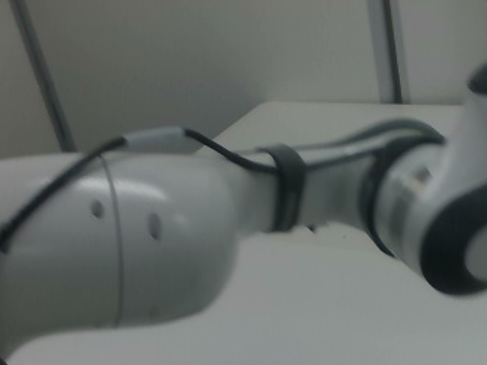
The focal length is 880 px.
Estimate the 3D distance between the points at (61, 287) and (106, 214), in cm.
4.8
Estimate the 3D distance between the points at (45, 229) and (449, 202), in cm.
26.7
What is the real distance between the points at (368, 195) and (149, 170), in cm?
20.5
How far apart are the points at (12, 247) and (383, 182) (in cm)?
28.5
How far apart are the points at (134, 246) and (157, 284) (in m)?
0.028
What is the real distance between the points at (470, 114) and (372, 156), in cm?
9.5
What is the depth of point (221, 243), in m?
0.539
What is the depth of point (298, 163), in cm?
66.3
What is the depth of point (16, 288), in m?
0.491
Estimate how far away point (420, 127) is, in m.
0.713
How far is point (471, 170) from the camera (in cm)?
60.4
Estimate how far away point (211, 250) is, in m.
0.531
